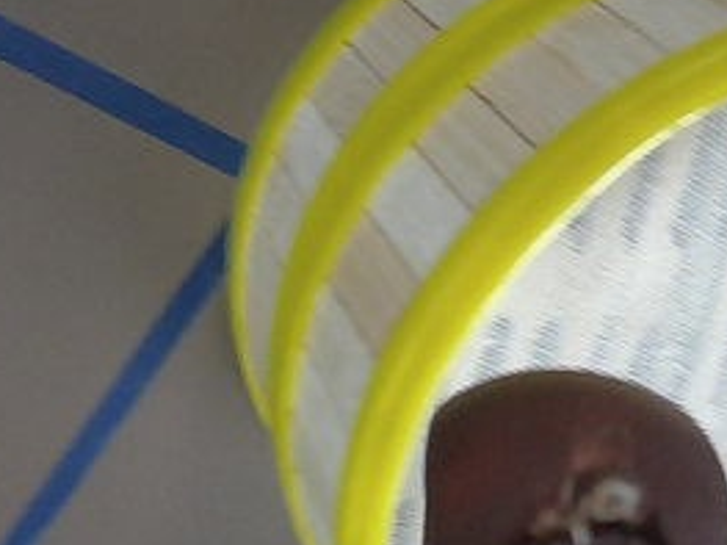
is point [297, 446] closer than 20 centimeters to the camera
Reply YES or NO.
NO.
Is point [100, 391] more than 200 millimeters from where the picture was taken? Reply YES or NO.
YES.
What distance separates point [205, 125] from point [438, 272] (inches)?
distance from point [205, 125] to point [438, 272] is roughly 4.6 inches
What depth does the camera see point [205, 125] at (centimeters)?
The depth of point [205, 125] is 34.4 centimeters.
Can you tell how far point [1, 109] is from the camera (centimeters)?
From the lens, point [1, 109] is about 32.6 centimeters away.
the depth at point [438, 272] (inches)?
The distance between the lens and point [438, 272] is 9.8 inches.
